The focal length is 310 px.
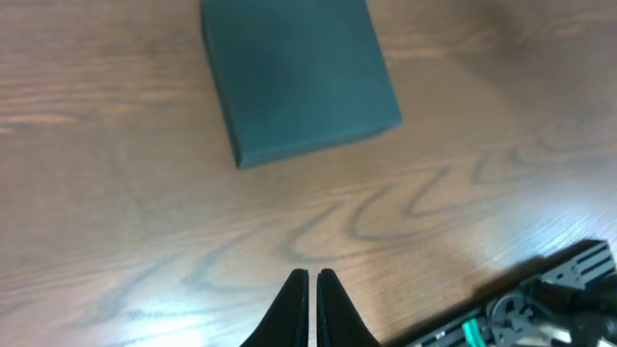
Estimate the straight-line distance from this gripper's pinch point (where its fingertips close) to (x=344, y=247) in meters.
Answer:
0.34

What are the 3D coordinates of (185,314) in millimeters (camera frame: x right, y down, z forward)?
(-146, 163, 361)

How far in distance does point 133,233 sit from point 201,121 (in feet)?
0.51

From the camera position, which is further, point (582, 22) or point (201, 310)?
point (582, 22)

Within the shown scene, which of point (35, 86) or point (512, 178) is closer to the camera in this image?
point (35, 86)

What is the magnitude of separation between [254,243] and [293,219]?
58 millimetres

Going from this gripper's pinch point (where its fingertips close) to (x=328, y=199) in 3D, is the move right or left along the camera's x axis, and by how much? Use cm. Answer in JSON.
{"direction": "right", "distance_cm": 2.5}

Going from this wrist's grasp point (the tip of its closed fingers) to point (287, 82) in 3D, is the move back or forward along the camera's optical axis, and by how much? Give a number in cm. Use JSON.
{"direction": "forward", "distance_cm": 25.3}

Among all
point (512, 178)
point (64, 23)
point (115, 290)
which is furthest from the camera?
point (512, 178)

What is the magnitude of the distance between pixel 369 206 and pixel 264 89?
22.1 centimetres

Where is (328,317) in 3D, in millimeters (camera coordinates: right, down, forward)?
(4, 30, 65)

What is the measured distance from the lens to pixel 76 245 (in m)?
0.34

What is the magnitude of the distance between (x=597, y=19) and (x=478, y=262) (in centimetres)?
60.7

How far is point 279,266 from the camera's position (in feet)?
1.31

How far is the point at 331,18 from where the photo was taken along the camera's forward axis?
1.236 feet

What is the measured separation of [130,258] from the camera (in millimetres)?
353

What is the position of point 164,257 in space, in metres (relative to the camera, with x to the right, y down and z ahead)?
(-0.171, 0.098, 0.363)

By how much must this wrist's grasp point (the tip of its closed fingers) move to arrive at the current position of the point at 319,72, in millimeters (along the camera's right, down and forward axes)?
(11, -151, 266)

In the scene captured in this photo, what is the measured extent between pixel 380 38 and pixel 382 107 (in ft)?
0.58

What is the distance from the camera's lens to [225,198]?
392mm

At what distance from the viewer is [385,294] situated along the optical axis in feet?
1.43

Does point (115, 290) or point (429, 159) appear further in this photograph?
point (429, 159)

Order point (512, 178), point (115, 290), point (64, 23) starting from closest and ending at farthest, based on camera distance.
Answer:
point (115, 290) < point (64, 23) < point (512, 178)

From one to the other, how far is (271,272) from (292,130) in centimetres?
18.2

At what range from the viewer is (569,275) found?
0.51 m

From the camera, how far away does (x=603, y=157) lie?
0.60 metres

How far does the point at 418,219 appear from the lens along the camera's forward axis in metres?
0.47
